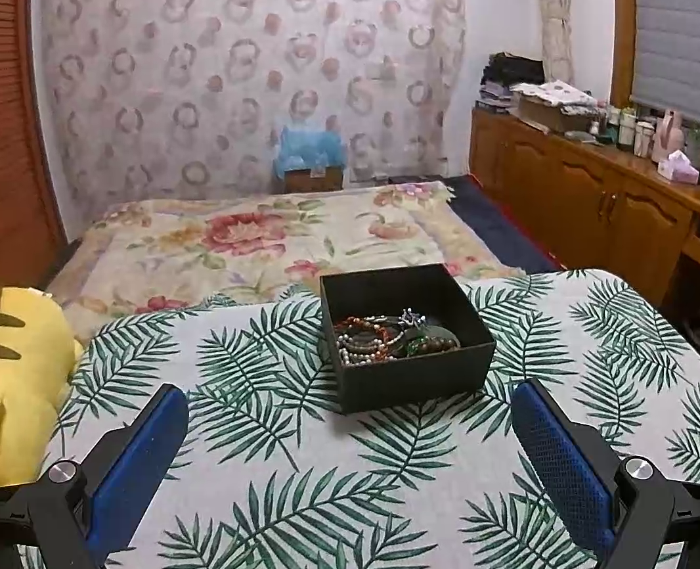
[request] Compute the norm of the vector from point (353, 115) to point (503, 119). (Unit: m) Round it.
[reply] approximately 0.8m
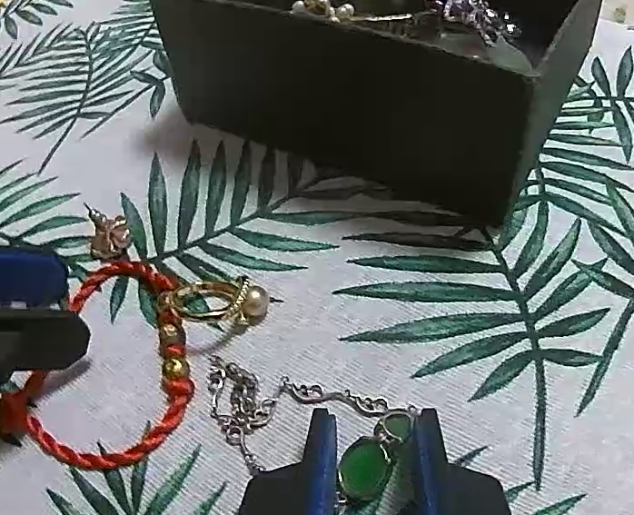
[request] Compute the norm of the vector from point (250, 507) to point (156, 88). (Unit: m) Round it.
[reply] approximately 0.2m
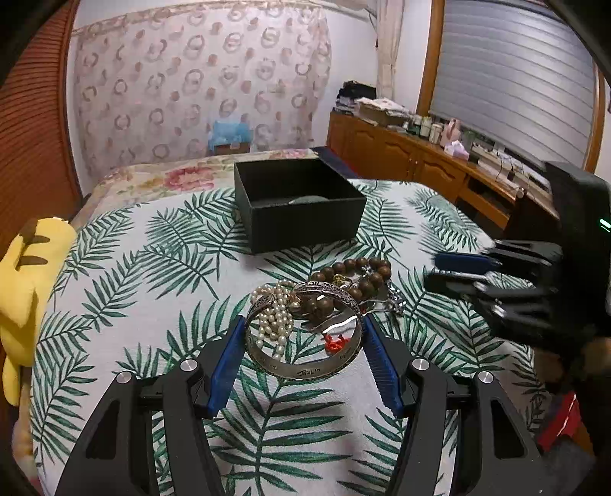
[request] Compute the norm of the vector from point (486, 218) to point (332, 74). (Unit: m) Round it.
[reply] approximately 1.8m
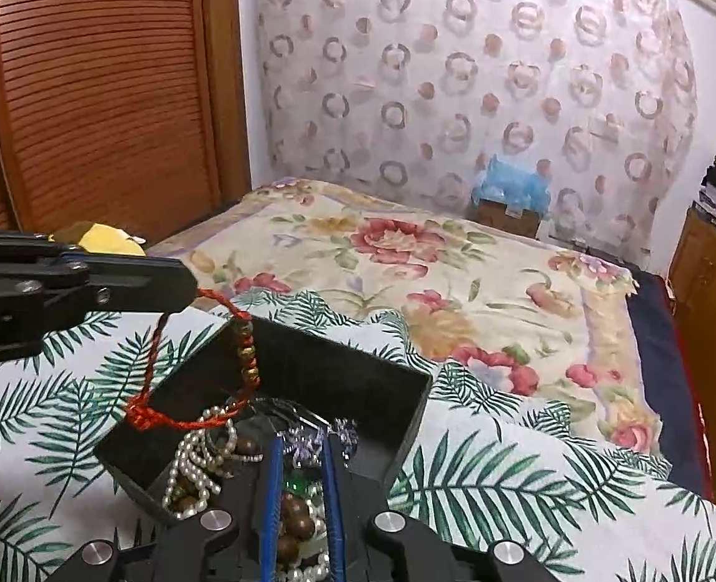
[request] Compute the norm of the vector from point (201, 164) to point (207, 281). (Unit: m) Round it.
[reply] approximately 0.6m
